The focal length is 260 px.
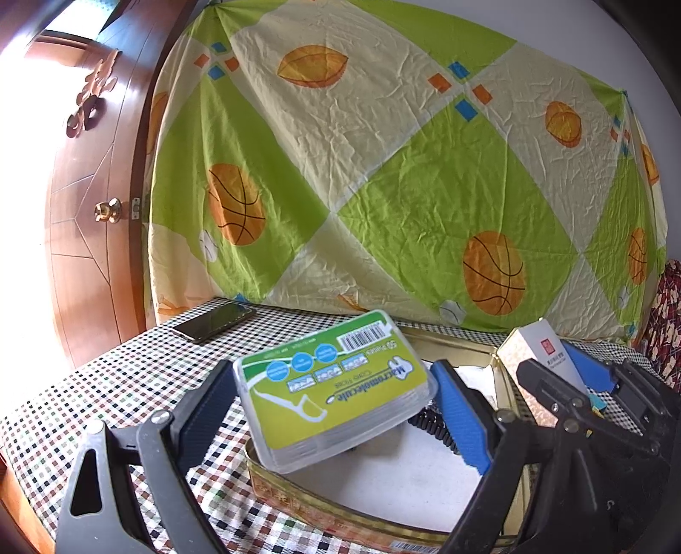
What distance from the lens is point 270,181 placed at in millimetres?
448

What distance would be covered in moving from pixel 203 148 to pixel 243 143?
9.7 cm

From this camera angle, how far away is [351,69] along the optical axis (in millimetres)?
360

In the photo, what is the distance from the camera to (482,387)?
0.939ft

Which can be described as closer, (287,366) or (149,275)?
(287,366)

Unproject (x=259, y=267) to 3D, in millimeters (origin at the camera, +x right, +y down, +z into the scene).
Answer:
(-141, -46, 484)

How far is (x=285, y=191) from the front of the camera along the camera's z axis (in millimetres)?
453

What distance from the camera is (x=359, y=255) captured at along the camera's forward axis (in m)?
0.476

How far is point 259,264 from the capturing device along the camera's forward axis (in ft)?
1.590

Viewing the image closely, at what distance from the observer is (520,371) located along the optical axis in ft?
0.391

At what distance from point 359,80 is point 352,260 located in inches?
13.95

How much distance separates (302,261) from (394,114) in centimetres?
32.6

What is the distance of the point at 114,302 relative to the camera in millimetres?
535

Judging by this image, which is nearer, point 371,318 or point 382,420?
point 382,420

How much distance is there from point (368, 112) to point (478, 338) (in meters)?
0.473

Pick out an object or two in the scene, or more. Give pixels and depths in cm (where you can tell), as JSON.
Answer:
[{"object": "black coiled band", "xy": [430, 424]}, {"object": "dark phone", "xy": [215, 320], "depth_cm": 42.2}, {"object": "floss box", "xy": [336, 392], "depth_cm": 9.5}, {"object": "checked tablecloth", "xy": [107, 384]}, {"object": "tin", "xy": [341, 512], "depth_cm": 10.4}]

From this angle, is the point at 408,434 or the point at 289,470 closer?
the point at 289,470

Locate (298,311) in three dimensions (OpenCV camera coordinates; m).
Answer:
(-0.069, 0.040, 0.521)
